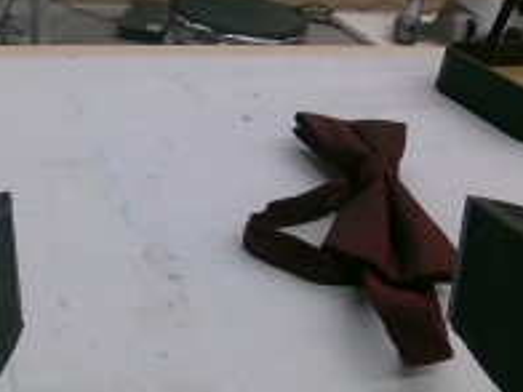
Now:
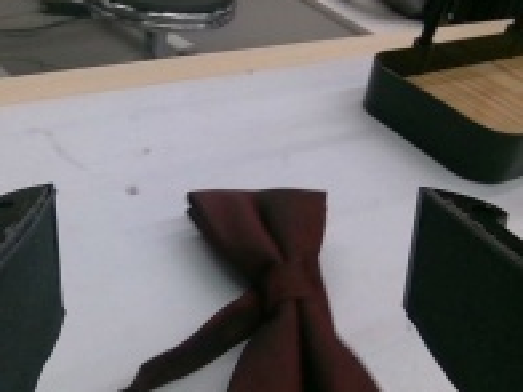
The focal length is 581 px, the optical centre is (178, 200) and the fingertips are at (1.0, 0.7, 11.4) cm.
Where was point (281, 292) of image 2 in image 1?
[373, 171]
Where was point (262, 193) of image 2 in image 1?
[355, 122]
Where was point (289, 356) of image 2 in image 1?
[380, 207]
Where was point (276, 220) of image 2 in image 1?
[367, 135]
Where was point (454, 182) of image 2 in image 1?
[512, 143]
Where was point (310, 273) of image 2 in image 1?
[394, 169]
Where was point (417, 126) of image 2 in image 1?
[482, 100]
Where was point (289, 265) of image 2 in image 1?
[378, 157]
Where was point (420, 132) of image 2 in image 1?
[484, 104]
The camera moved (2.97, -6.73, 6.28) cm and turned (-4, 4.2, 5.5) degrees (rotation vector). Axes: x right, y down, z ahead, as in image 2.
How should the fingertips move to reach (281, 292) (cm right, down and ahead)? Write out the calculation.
In image 1: (373, 171)
Lens distortion: small
With the camera's turn undone = (373, 171) rotated by (4, -4.2, -5.5) degrees = (322, 115)
Shift in y = 115 − 292 = -177 px
Pixels from centre = 115 − 200 = -85 px
Depth = (focal length × move down − pixels from centre × move ahead) ÷ shift = (581 × (-6.73) − (-85) × 6.28) ÷ (-177) = (-3910.13 − (-533.8)) ÷ (-177) = -3376.33 ÷ (-177) = 19.1 cm
Right of the camera = (x − centre x) × depth ÷ focal length = (281 − 178) × 19.1 ÷ 581 = 3.4 cm
Down from the camera = (y − centre y) × depth ÷ focal length = (292 − 200) × 19.1 ÷ 581 = 3.0 cm
Offset = (right, down, depth) − fingertips = (3.4, 3.0, 19.1) − (1.0, 0.7, 11.4) = (2.4, 2.3, 7.7) cm
Would closing now pinch that exact spot? no
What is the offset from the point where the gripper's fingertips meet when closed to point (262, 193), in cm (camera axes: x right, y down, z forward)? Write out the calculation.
In image 1: (355, 122)
Lens distortion: small
With the camera's turn undone = (355, 122) rotated by (4, -4.2, -5.5) degrees = (301, 68)
Shift in y = 68 − 193 = -125 px
Pixels from centre = 68 − 200 = -132 px
Depth = (focal length × move down − pixels from centre × move ahead) ÷ shift = (581 × (-6.73) − (-132) × 6.28) ÷ (-125) = (-3910.13 − (-828.96)) ÷ (-125) = -3081.17 ÷ (-125) = 24.6 cm
Right of the camera = (x − centre x) × depth ÷ focal length = (262 − 178) × 24.6 ÷ 581 = 3.6 cm
Down from the camera = (y − centre y) × depth ÷ focal length = (193 − 200) × 24.6 ÷ 581 = -0.3 cm
Offset = (right, down, depth) − fingertips = (3.6, -0.3, 24.6) − (1.0, 0.7, 11.4) = (2.6, -1.0, 13.2) cm
Would closing now pinch that exact spot? no
